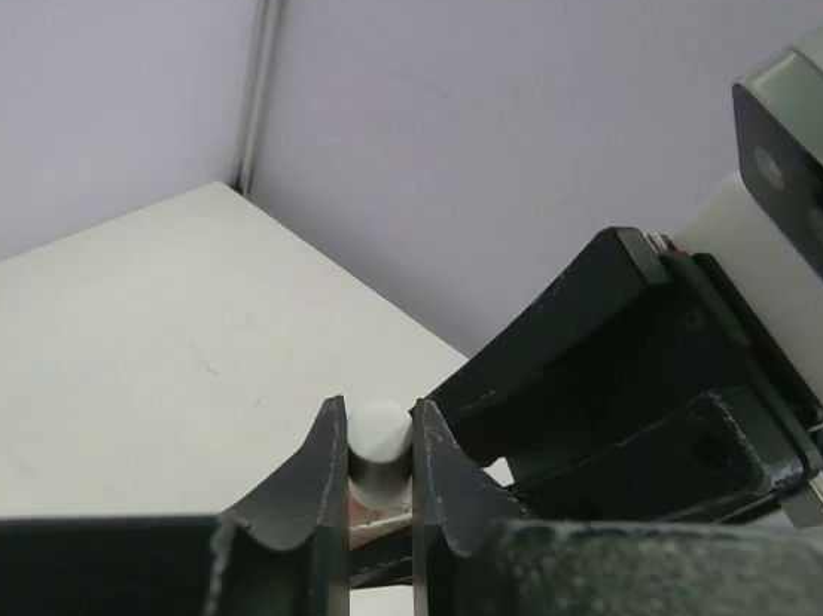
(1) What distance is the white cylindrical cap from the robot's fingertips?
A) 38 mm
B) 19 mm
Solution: B
